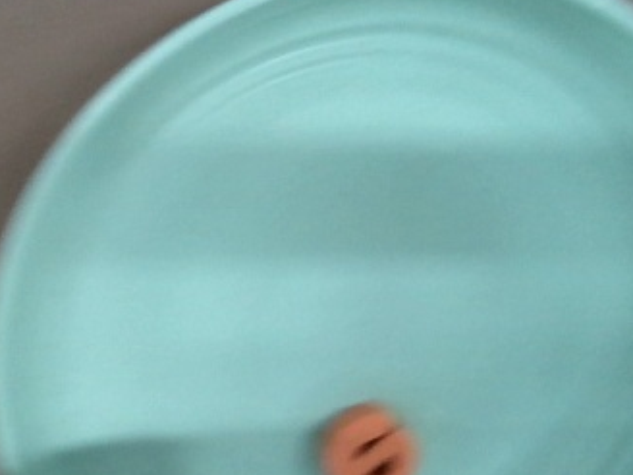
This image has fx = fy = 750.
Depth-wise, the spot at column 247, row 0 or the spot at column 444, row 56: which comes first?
The spot at column 247, row 0.
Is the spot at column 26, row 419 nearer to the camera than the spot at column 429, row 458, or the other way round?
The spot at column 26, row 419.
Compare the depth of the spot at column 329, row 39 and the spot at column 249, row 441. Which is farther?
The spot at column 249, row 441.
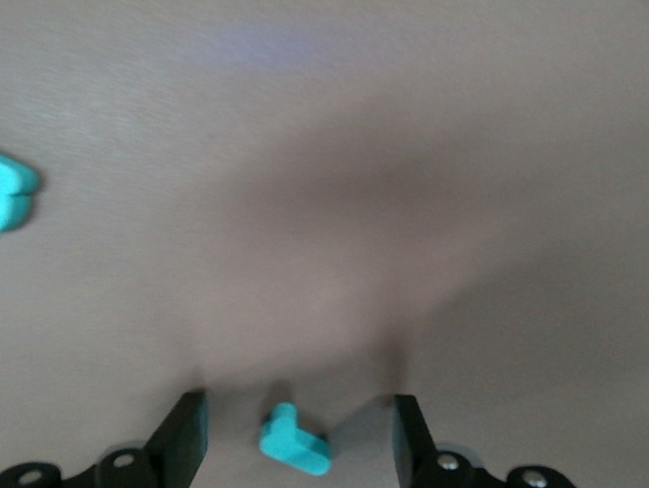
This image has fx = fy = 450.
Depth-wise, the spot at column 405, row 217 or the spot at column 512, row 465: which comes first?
The spot at column 405, row 217.
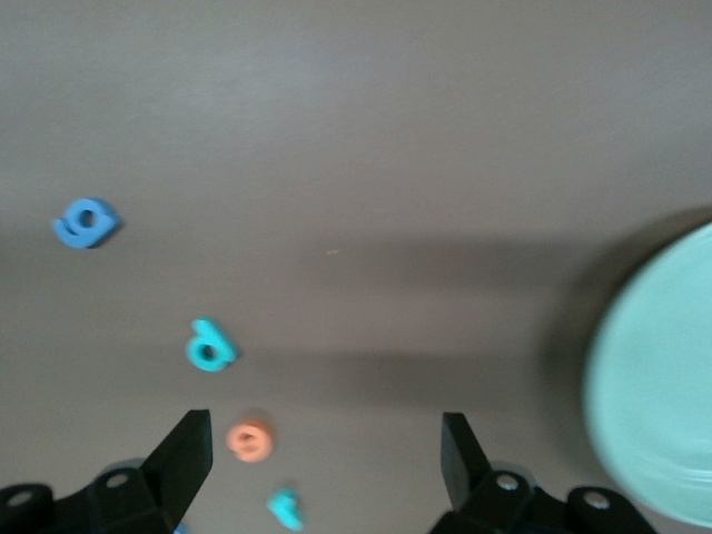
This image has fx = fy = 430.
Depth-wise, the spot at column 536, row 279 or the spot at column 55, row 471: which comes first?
The spot at column 536, row 279.
